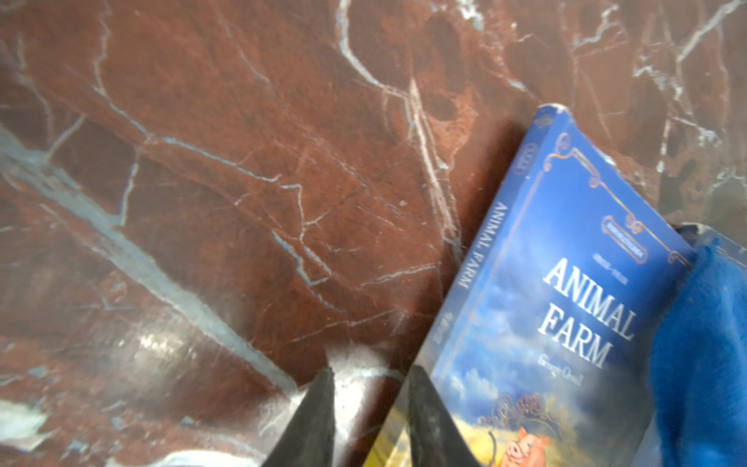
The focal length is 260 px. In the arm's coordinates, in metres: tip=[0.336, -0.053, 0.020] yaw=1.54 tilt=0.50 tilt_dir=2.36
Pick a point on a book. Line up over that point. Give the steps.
Book: at (533, 355)
Where the gripper would land: (362, 361)
Offset right in the picture ≈ 0.075 m
Offset up in the picture ≈ -0.004 m
Picture right, in the arm's axes = (cos(yaw), sin(yaw)) = (cos(1.54), sin(1.54)) = (0.031, 1.000)
Picture up, in the arm's axes = (-sin(yaw), cos(yaw)) = (-1.000, 0.031)
Move = offset right × picture right + offset up × picture up = 0.075 × (0.031, 1.000) + (-0.004) × (-1.000, 0.031) = (0.006, 0.075) m
Goal = tip + move = (0.336, -0.053) + (0.006, 0.075) = (0.342, 0.022) m
Distance to move = √(0.006² + 0.075²) = 0.075 m
Lined up already (within 0.02 m)? 0.075 ≥ 0.02, so no
